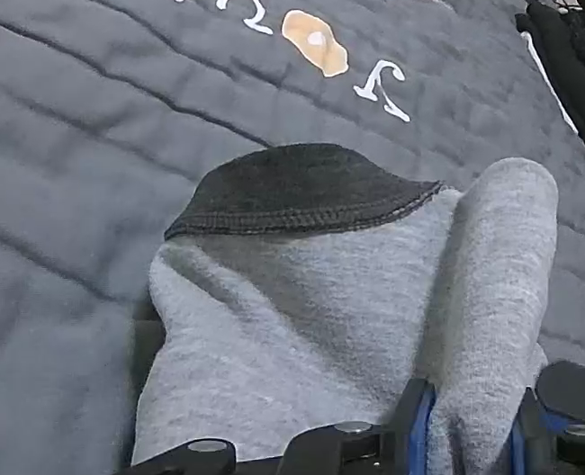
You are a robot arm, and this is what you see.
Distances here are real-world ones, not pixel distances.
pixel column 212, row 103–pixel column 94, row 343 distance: 0.159 meters.
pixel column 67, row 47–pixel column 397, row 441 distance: 0.243 meters.
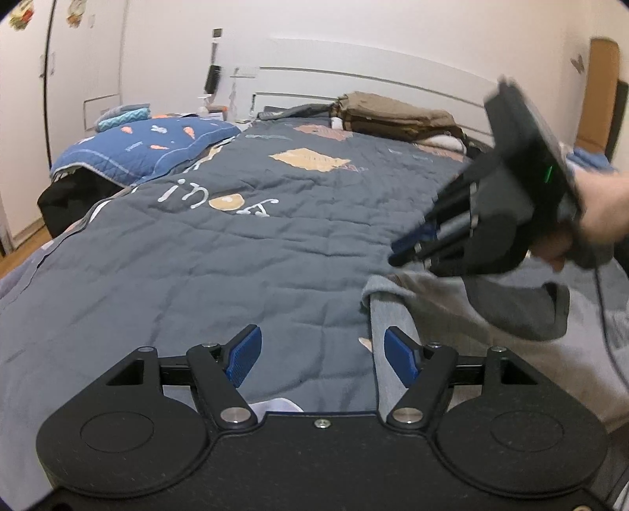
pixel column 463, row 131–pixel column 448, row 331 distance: 1.718 meters.
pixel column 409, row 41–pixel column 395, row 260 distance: 1.742 meters.
